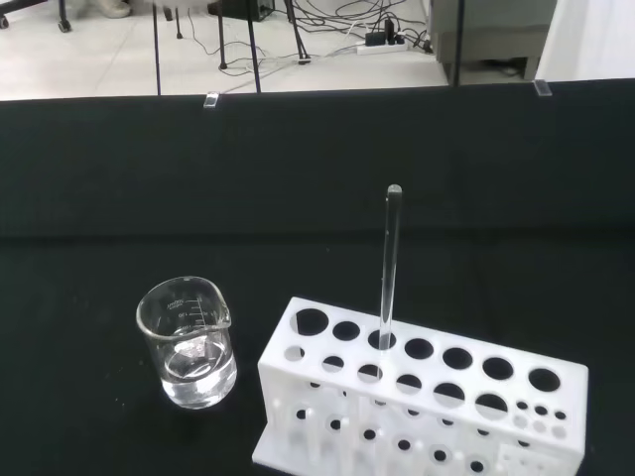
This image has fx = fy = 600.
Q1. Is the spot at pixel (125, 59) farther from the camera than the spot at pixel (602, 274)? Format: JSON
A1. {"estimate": true}

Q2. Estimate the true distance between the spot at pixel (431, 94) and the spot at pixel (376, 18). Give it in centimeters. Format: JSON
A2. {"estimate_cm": 228.6}

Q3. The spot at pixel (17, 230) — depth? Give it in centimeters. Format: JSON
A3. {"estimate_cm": 71.9}

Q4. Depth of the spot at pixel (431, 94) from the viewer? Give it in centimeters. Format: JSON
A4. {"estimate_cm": 90.9}

